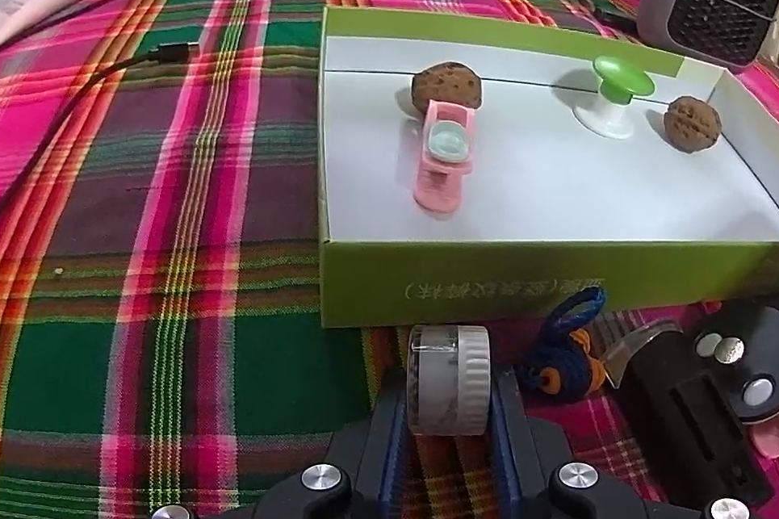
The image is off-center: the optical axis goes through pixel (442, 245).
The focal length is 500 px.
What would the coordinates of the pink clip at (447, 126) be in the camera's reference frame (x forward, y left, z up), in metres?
0.173, -0.001, 0.045
